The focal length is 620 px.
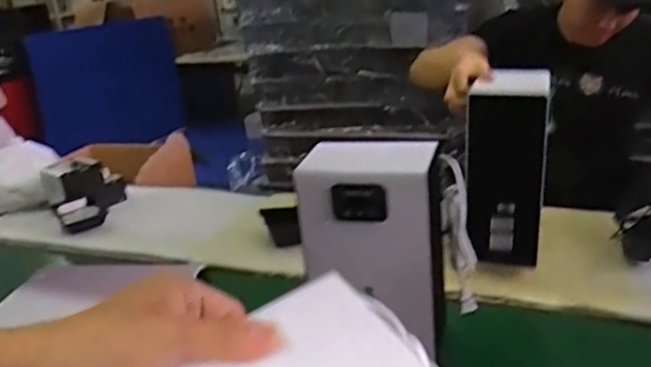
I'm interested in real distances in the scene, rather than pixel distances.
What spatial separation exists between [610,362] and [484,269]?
1.138 ft

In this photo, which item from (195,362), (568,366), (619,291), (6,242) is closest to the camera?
(195,362)

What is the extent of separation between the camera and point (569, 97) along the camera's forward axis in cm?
155.3

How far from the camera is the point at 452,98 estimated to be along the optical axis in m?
1.25

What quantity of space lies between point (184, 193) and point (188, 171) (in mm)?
498

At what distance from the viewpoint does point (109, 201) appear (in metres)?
1.79

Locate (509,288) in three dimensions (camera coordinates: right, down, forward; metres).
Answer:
(0.353, 0.201, 1.191)

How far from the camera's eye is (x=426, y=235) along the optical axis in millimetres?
943

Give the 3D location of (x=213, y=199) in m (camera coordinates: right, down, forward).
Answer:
(-0.323, 0.045, 1.782)

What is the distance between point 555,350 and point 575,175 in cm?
77.1

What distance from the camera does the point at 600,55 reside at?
1559 mm

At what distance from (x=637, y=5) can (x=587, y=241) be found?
51.7 centimetres

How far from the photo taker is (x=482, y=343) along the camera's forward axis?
1001 millimetres

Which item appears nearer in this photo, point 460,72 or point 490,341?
point 490,341

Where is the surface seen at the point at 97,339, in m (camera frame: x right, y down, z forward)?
(-0.120, 0.082, 0.327)

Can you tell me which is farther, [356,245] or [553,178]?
[553,178]

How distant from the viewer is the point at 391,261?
3.174 ft

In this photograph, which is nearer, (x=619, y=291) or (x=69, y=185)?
(x=619, y=291)

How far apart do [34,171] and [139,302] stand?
1.74 metres

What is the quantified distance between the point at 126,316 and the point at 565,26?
137.6cm

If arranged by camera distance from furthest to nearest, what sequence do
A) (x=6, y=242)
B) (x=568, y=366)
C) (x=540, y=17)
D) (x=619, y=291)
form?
(x=6, y=242) → (x=540, y=17) → (x=619, y=291) → (x=568, y=366)

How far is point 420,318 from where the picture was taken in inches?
38.35

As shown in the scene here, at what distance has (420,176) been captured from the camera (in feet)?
2.97
